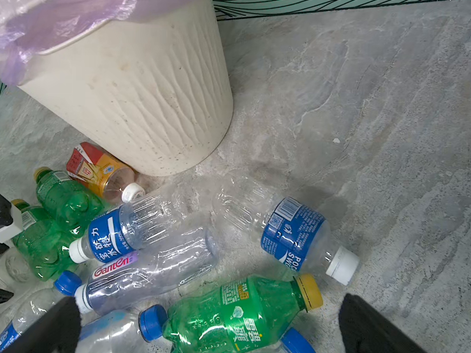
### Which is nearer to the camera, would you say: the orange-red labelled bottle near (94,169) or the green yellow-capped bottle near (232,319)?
the green yellow-capped bottle

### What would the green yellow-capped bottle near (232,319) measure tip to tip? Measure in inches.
6.1 inches

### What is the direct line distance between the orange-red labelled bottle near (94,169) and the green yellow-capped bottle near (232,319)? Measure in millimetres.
267 millimetres

